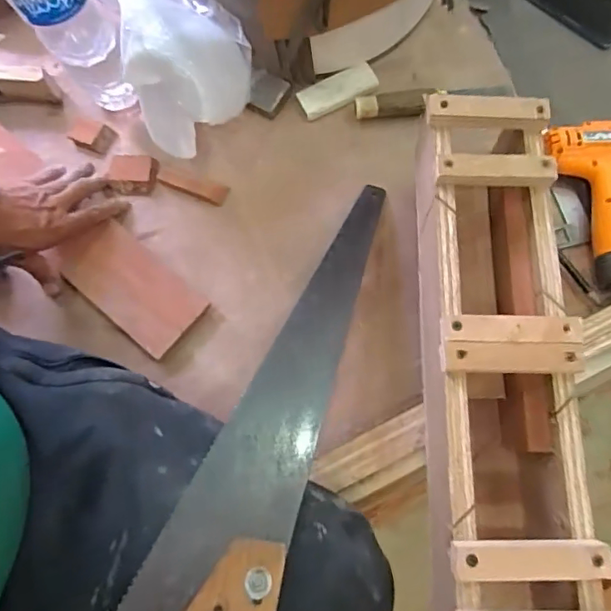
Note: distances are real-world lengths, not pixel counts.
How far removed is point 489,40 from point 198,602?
0.69 m

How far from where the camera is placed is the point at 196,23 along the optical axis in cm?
55.6

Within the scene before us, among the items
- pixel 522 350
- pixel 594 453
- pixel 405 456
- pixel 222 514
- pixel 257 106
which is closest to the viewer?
pixel 522 350

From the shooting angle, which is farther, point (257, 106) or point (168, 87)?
point (257, 106)

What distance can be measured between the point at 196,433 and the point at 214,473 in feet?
0.13

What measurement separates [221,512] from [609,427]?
2.342 ft

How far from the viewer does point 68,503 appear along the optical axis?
406 mm

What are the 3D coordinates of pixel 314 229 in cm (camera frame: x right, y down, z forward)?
(1.1, -9.3, 60.4)

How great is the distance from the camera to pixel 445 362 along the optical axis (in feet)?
1.23

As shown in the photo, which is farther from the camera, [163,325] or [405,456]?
[163,325]

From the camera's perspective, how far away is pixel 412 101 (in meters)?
0.59

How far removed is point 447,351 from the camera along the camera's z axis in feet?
1.23

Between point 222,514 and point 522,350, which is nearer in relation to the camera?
point 522,350

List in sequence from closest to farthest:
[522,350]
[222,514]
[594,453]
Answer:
1. [522,350]
2. [222,514]
3. [594,453]

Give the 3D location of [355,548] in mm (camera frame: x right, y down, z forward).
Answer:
(41, 192, 415)

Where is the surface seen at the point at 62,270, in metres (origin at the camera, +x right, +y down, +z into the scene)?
(-0.276, -0.042, 0.599)

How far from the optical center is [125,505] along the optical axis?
0.41m

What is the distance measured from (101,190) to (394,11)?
1.373 feet

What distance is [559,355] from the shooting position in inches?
14.26

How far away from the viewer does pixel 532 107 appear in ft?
1.34

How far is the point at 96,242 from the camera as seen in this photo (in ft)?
1.99

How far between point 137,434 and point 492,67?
591mm

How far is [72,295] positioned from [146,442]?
25.3cm
